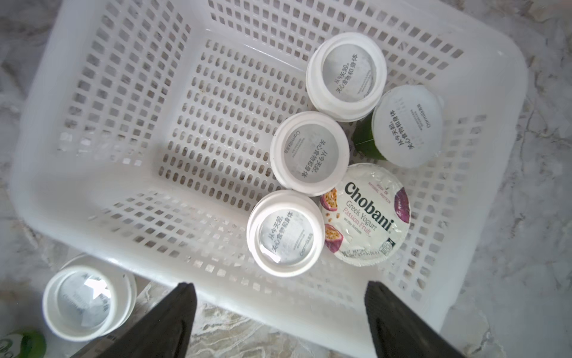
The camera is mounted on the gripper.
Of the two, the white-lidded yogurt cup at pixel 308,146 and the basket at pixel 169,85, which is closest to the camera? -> For the white-lidded yogurt cup at pixel 308,146 versus the basket at pixel 169,85, closer to the camera is the white-lidded yogurt cup.
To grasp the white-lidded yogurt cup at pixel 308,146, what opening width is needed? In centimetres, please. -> The white-lidded yogurt cup at pixel 308,146 measures 6.9 cm across.
